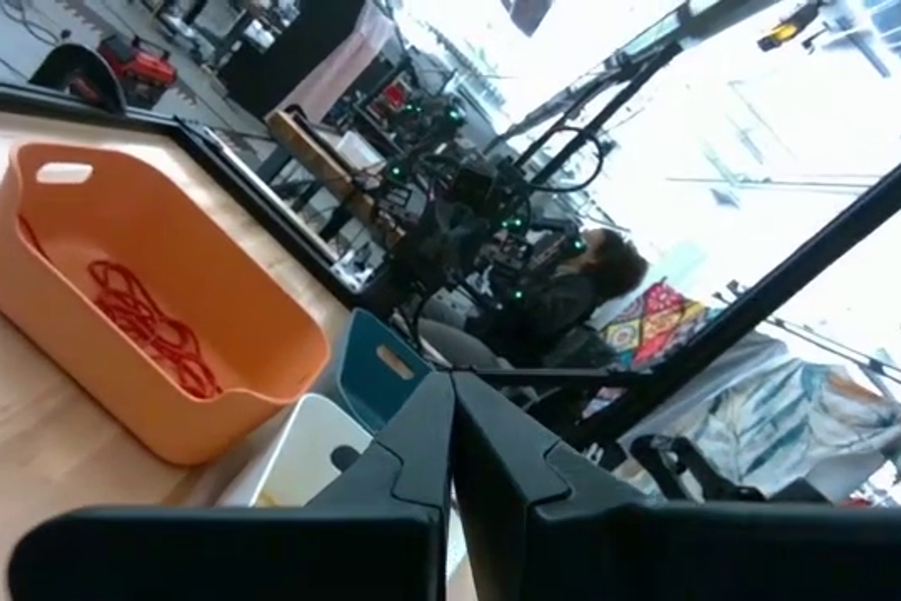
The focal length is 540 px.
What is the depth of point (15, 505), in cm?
22.9
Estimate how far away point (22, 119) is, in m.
0.469
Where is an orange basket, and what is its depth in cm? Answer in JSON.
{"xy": [107, 266], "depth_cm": 39.9}
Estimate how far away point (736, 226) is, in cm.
391.3
